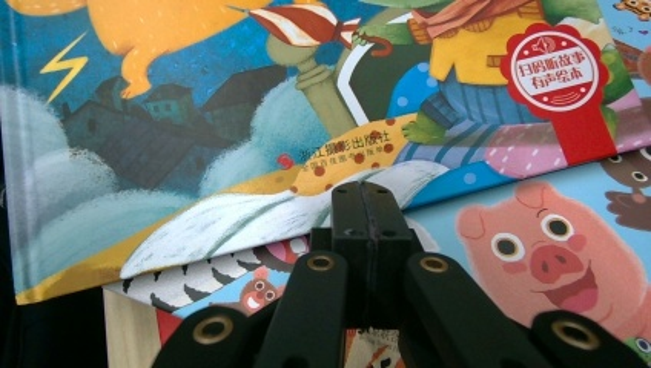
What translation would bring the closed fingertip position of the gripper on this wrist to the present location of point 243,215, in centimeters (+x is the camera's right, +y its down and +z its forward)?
(-4.3, 0.4, 2.7)

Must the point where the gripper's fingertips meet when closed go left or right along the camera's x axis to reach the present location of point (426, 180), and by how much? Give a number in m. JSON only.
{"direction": "right", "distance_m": 0.034}

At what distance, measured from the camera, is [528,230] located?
0.456 feet

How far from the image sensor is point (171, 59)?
6.70 inches

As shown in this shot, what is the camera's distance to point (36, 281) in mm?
122

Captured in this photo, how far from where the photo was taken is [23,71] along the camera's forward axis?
0.539 feet

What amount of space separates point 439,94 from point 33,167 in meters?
0.185

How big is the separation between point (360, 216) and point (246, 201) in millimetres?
71

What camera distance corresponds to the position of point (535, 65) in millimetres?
158

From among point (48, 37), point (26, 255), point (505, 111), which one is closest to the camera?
point (26, 255)

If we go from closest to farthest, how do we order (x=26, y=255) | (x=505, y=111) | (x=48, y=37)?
(x=26, y=255) → (x=505, y=111) → (x=48, y=37)

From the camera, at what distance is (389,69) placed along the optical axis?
6.42 inches

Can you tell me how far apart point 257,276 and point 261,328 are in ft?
0.220

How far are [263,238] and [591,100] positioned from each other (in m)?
0.160

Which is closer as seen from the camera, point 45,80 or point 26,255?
point 26,255

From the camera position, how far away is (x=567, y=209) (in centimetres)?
14.1

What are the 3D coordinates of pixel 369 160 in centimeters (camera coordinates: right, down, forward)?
(2.0, -1.1, 15.0)

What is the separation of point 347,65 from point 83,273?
0.143 m

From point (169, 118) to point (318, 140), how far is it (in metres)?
0.074

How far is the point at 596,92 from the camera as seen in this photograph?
15.3 centimetres

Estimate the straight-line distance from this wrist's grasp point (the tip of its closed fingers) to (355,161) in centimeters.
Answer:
4.3

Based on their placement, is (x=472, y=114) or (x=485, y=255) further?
(x=472, y=114)

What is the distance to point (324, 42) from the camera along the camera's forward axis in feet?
0.550

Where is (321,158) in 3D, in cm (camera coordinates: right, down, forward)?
(-0.1, -1.2, 15.3)

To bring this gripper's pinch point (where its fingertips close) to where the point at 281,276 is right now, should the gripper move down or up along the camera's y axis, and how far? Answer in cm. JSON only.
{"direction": "down", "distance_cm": 2.6}

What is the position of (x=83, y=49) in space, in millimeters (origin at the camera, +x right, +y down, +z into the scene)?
(-124, -70, 170)
